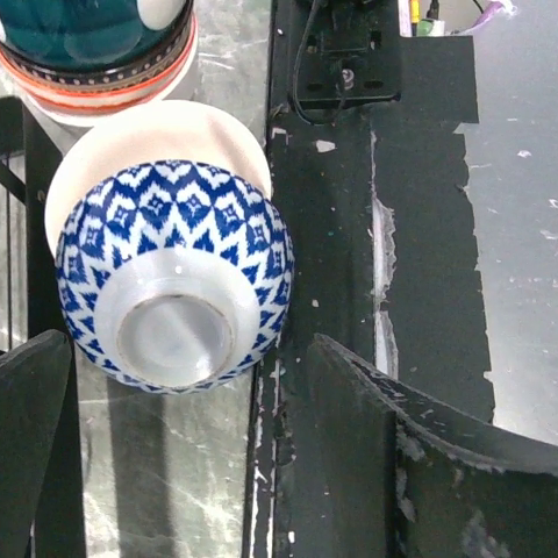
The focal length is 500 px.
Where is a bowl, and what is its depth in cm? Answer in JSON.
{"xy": [176, 249], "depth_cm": 19.5}
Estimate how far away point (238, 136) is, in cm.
25.2
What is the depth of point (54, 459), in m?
0.23
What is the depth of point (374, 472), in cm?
8.8
